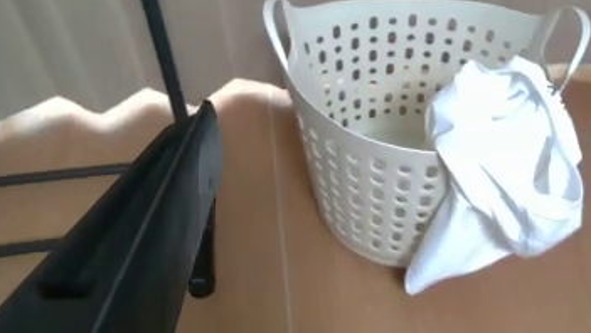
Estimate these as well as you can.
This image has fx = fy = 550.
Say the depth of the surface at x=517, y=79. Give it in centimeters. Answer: 64.3 cm
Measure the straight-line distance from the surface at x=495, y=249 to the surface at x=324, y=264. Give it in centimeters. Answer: 30.2 cm
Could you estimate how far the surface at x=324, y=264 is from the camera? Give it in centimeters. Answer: 93.7 cm
